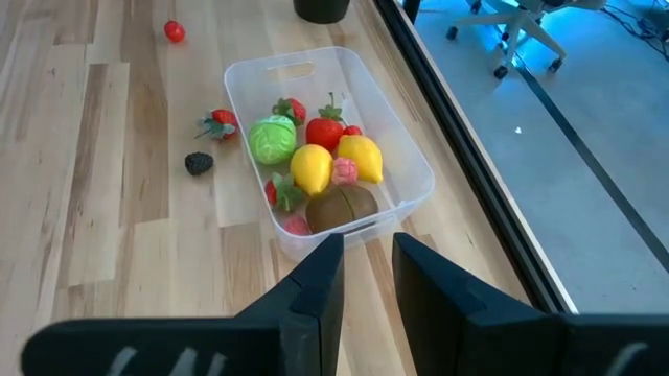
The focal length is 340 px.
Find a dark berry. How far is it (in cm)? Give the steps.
Pixel: (198, 162)
Endpoints: (186, 169), (211, 156)
Apparent span = √((211 − 186)² + (169 − 156)²) = 28 px
Real span ≈ 2.7 cm
Depth = focal length × real span ÷ apparent span = 340 × 2.7 ÷ 28 = 32.8 cm
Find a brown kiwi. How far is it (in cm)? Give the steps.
Pixel: (341, 207)
Endpoints: (305, 216), (371, 193)
Apparent span = √((371 − 305)² + (216 − 193)²) = 70 px
Real span ≈ 6.5 cm
Depth = focal length × real span ÷ apparent span = 340 × 6.5 ÷ 70 = 31.6 cm
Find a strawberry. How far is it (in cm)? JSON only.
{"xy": [217, 123], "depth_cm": 35.2}
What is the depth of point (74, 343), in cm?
3.6
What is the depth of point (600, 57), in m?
2.04
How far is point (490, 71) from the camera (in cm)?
185.1
